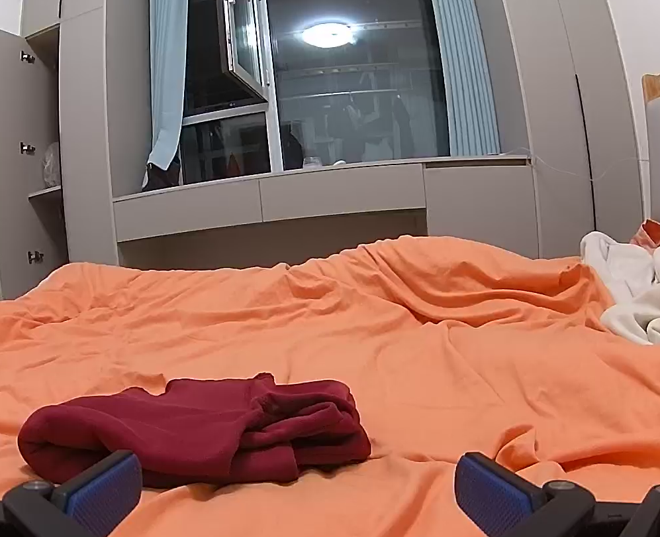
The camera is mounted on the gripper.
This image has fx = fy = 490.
Input: Tell me the distance between the camera and the small orange scrap at (651, 233). Use inches. Answer in a sentence.
Output: The z-distance from the camera to the small orange scrap at (651, 233) is 50.6in.
Input: Tell me the distance between the camera and the spot at pixel (212, 504). Use inches. Answer in a sentence.
Output: The z-distance from the camera to the spot at pixel (212, 504) is 10.3in.
Input: Tell me the distance between the camera and the spot at pixel (91, 82). Use inches. Answer in a sentence.
Output: The z-distance from the camera to the spot at pixel (91, 82) is 79.8in.
